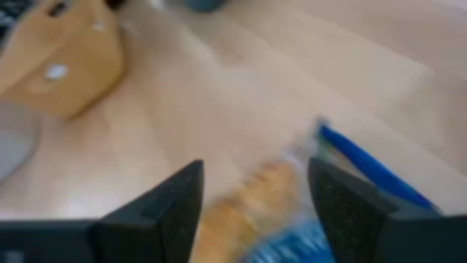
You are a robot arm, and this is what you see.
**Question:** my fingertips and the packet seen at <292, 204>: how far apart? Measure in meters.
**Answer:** Roughly 0.053 m.

